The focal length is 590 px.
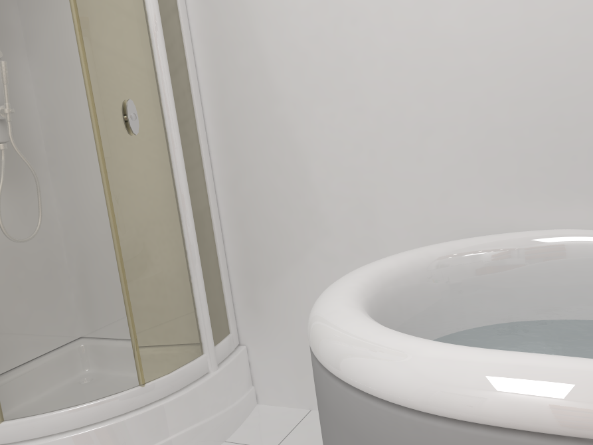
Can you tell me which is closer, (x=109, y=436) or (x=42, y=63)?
(x=109, y=436)

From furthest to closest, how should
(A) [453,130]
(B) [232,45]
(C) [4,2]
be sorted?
(C) [4,2], (B) [232,45], (A) [453,130]

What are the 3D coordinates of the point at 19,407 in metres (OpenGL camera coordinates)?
(-1.07, -0.72, -2.30)

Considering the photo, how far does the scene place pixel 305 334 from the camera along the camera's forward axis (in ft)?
6.97

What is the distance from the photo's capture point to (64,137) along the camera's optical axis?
2.48 meters

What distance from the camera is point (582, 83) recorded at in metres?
1.57

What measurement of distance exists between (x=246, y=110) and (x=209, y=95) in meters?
0.16

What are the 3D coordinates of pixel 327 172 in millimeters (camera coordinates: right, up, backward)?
(102, 167, -1962)

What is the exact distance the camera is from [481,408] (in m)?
0.78

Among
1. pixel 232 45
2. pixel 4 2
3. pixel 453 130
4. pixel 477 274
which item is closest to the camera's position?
pixel 477 274

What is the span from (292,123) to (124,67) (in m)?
0.57

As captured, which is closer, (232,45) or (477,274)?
(477,274)

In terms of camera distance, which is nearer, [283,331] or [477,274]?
[477,274]

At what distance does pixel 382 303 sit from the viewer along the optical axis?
53.4 inches

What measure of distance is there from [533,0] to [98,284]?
1.98m

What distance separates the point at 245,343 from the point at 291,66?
3.42ft

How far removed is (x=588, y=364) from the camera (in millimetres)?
771

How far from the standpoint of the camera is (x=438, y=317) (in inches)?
59.8

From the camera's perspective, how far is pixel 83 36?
168 centimetres

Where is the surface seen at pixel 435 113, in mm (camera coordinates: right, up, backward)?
(416, 328, -1760)

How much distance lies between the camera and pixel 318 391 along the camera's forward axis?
1.13 meters

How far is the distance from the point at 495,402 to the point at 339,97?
129 cm

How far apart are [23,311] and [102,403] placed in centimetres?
87
